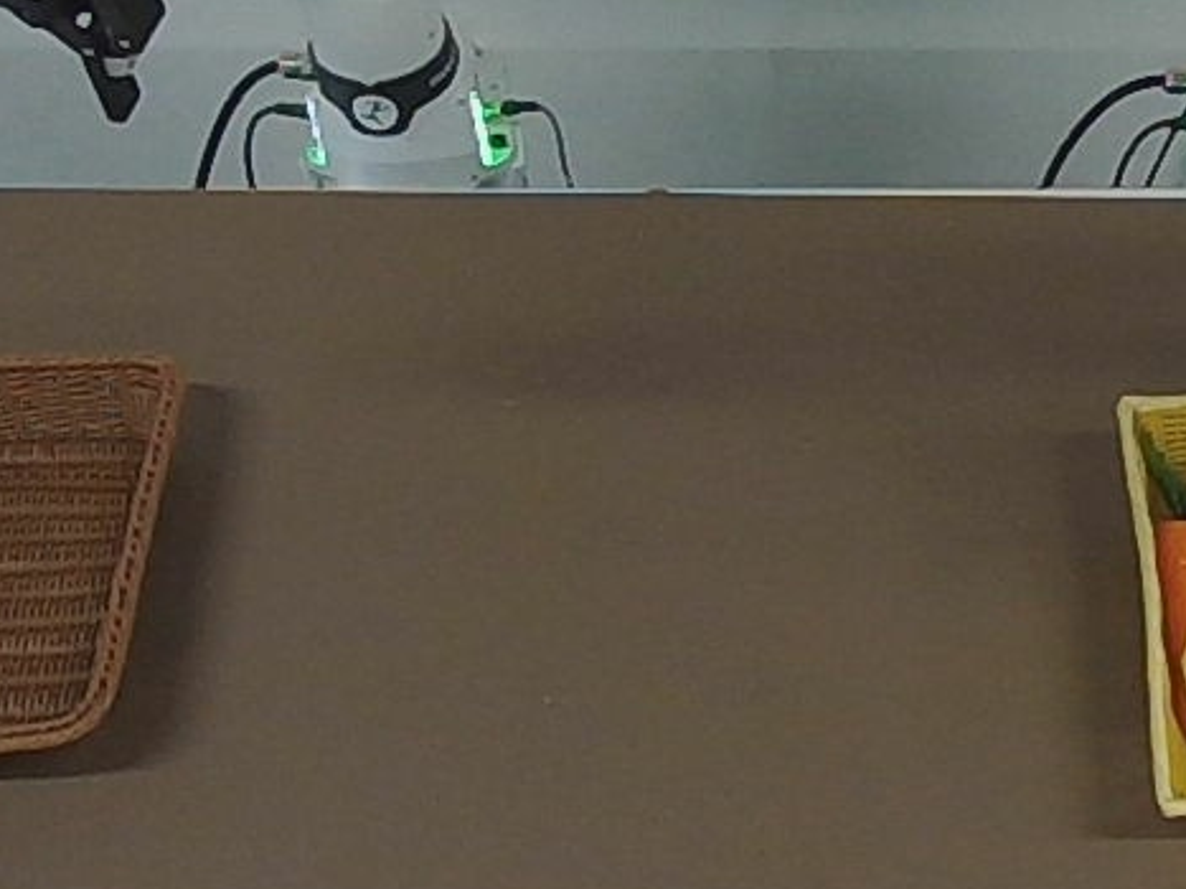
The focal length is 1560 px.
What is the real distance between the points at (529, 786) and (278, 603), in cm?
22.0
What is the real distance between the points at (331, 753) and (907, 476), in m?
0.419
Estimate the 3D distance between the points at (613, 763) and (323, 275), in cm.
48.1
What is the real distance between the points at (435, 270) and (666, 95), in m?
0.836
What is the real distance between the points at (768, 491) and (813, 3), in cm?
97.3
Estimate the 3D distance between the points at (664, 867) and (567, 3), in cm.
124.9
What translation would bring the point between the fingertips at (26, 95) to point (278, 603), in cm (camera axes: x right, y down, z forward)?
0.3, 25.4, 31.4
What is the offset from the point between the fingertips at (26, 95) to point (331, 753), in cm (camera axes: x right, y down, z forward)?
5.8, 34.1, 25.1
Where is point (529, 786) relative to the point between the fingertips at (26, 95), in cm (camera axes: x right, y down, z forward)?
18.2, 35.9, 23.9
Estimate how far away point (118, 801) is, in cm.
93.3
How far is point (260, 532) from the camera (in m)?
1.050
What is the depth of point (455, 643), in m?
1.001
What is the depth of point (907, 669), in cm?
99.4
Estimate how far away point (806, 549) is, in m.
1.049
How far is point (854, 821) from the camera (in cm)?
93.3
